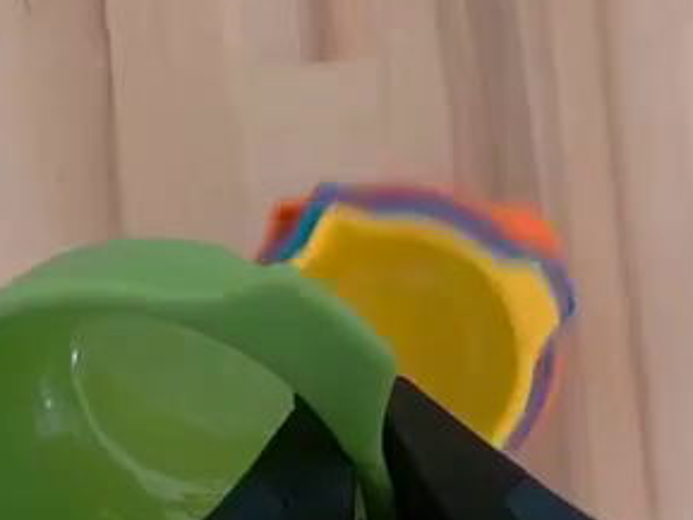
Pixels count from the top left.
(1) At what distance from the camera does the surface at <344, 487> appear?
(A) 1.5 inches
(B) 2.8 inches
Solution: (B) 2.8 inches
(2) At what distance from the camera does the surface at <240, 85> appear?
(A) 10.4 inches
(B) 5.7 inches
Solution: (A) 10.4 inches
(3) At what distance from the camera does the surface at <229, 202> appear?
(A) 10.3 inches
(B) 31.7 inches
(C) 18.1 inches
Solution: (A) 10.3 inches
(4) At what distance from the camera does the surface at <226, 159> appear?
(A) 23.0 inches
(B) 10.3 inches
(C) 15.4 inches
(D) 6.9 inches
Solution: (B) 10.3 inches
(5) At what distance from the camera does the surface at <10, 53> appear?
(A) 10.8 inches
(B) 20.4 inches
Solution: (A) 10.8 inches
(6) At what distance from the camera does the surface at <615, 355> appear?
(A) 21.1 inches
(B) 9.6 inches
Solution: (B) 9.6 inches
